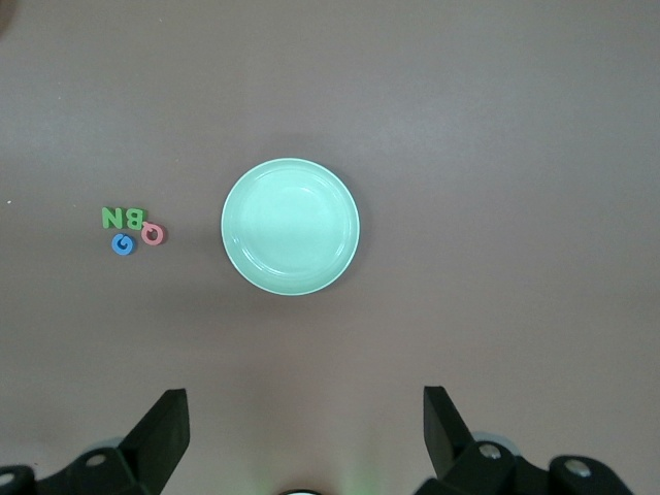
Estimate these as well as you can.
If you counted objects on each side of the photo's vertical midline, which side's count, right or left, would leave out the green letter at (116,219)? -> Right
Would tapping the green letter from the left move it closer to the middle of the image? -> Yes
